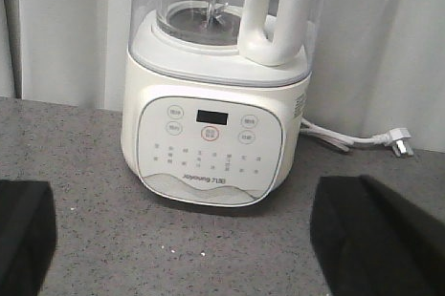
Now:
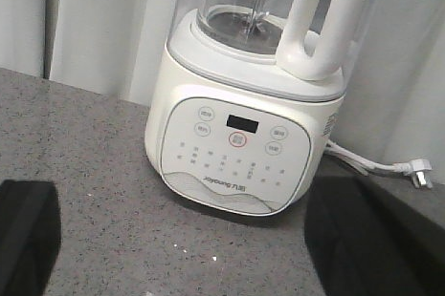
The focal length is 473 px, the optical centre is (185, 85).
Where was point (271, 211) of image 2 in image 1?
[254, 199]
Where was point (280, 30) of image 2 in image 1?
[240, 19]
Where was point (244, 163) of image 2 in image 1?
[220, 156]
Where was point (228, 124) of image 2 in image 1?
[198, 119]
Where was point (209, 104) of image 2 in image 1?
[176, 102]
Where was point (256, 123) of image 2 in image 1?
[226, 115]
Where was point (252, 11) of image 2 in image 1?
[208, 5]
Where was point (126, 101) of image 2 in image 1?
[102, 110]
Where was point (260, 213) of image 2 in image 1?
[244, 203]
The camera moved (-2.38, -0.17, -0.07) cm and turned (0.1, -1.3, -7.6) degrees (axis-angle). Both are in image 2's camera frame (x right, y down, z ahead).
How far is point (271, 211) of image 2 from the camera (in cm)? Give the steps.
Same point in image 1: (254, 199)
Lens distortion: small
Corrected for the turn = (254, 199) rotated by (-0.1, 1.3, 7.6) degrees = (249, 209)
Parallax in x = 249 - 271 = -22 px
Pixels from centre = 249 - 185 = 64 px
Depth = (focal length * move right - pixels from centre * move ahead) / parallax = (473 * (-2.38) - 64 * (-0.07)) / (-22) = (-1125.74 - (-4.48)) / (-22) = -1121.26 / (-22) = 51.0 cm
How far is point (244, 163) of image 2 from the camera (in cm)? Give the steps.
Same point in image 1: (220, 156)
Lens distortion: small
Corrected for the turn = (220, 156) rotated by (-0.1, 1.3, 7.6) degrees = (221, 162)
Parallax in x = 221 - 244 = -23 px
Pixels from centre = 221 - 185 = 36 px
Depth = (focal length * move right - pixels from centre * move ahead) / parallax = (473 * (-2.38) - 36 * (-0.07)) / (-23) = (-1125.74 - (-2.52)) / (-23) = -1123.22 / (-23) = 48.8 cm
